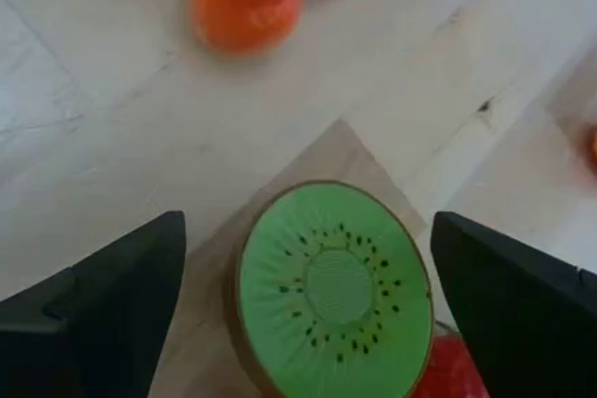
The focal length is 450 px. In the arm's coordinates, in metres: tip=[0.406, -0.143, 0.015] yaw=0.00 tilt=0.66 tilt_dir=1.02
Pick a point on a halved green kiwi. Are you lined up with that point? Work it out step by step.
Halved green kiwi: pixel (333, 282)
Spot straight below the gripper: (317, 231)
Error right in the picture ≈ -0.002 m
Error up in the picture ≈ -0.011 m
Picture right, in the arm's axes = (cos(yaw), sin(yaw)) = (cos(0.00), sin(0.00)) = (1.000, 0.000)
Picture up, in the arm's axes = (-sin(yaw), cos(yaw)) = (0.000, 1.000)
Move = error right × picture right + error up × picture up = -0.002 × (1.000, 0.000) + (-0.011) × (0.000, 1.000) = (-0.002, -0.011) m
Goal = tip + move = (0.406, -0.143) + (-0.002, -0.011) = (0.404, -0.154) m
Length of the move = √((-0.002)² + (-0.011)²) = 0.011 m
Lined up (within 0.02 m)? 0.011 < 0.02, so yes
